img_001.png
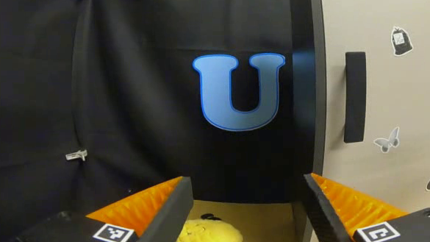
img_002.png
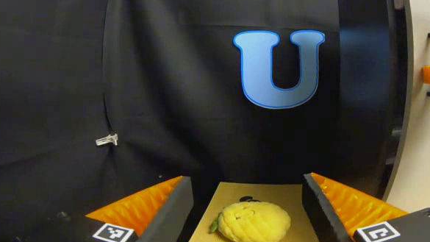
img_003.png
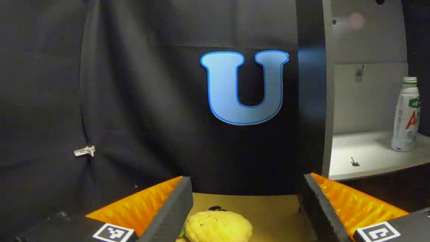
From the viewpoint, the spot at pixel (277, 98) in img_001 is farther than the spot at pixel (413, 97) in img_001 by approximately 0.526 m.
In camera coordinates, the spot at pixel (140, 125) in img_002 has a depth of 0.875 m.
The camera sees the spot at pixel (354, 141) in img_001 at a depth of 0.283 m.
